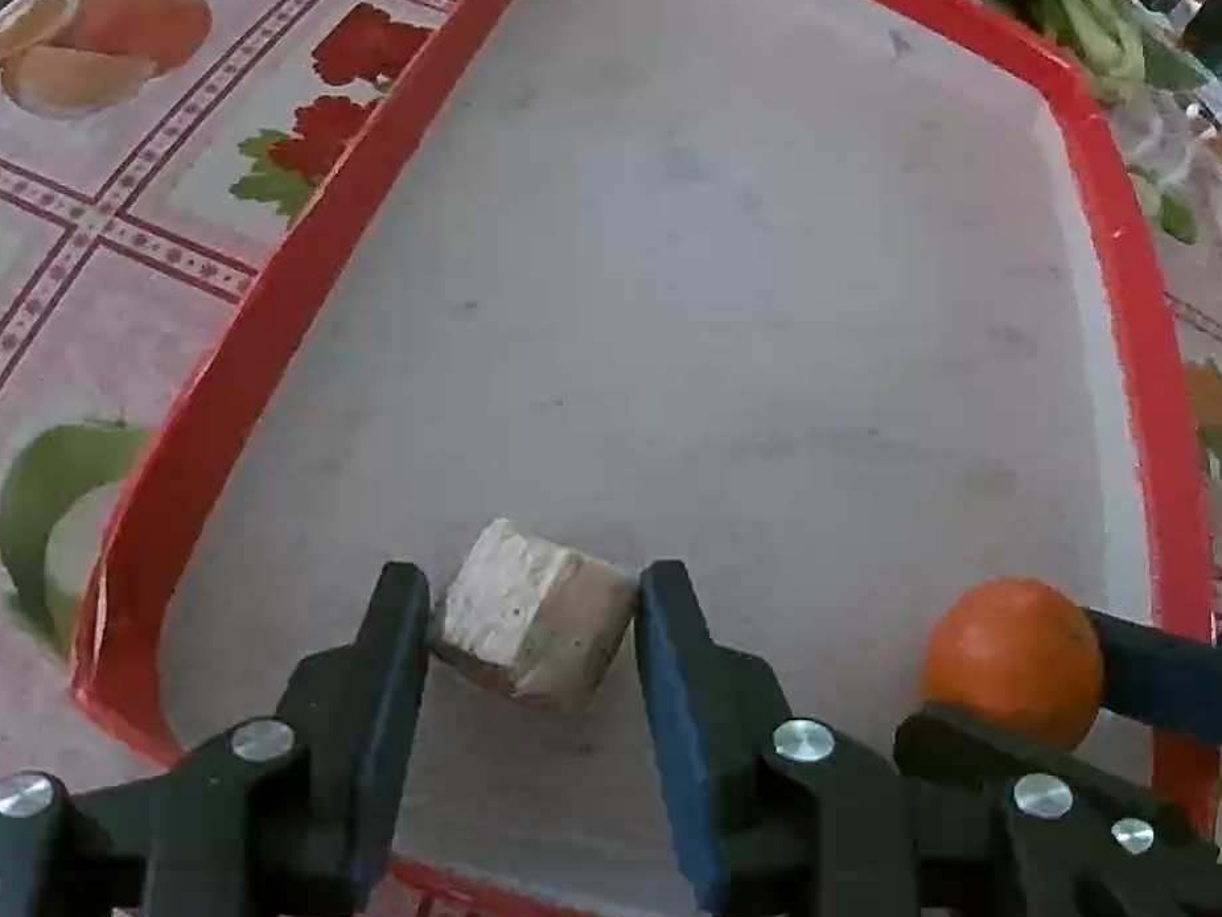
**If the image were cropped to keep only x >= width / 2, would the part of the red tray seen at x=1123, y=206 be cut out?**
no

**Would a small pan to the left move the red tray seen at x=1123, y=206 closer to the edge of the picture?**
yes

